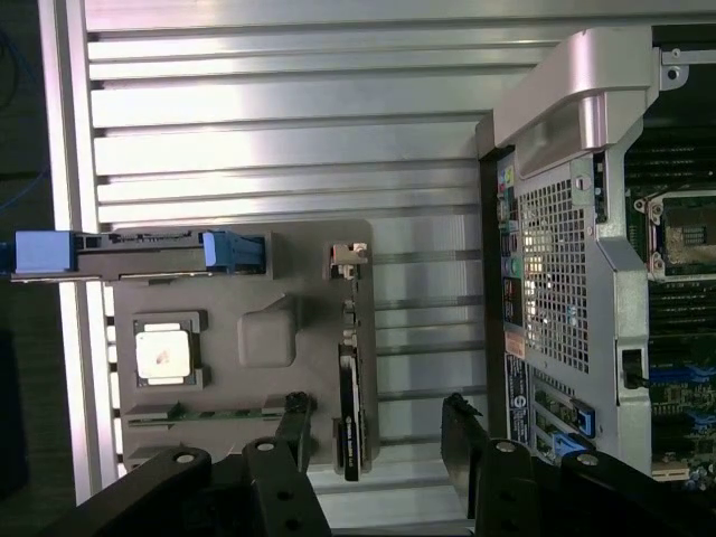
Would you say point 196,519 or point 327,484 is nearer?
point 196,519

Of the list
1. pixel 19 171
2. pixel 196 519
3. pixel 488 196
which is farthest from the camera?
pixel 19 171

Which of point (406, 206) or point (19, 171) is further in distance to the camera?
point (19, 171)

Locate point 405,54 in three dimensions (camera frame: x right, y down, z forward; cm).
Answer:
(4.1, -18.7, 37.4)

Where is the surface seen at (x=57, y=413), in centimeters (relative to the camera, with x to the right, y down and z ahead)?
(-82.5, 38.5, 120.0)

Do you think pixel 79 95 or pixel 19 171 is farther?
pixel 19 171

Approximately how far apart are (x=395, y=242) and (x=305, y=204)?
0.083 metres

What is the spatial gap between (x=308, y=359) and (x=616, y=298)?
0.241 meters

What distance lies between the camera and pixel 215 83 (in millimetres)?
372

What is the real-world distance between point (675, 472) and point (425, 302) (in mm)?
250

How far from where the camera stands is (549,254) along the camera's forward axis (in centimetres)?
28.1

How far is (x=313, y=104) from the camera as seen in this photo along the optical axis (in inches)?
14.71

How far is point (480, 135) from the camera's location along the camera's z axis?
358 mm

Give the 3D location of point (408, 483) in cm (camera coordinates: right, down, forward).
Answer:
(4.6, 18.5, 38.6)

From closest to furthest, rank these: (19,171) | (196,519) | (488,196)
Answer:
(196,519) → (488,196) → (19,171)

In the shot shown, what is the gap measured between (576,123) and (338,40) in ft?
0.741

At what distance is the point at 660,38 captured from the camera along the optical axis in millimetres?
212

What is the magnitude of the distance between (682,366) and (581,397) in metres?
0.189

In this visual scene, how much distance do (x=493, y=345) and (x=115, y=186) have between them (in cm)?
34.7

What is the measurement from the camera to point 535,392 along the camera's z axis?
1.180ft

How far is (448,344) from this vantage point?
38.5cm

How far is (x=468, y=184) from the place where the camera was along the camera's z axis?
0.380 meters

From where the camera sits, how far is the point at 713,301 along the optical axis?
36.9 centimetres
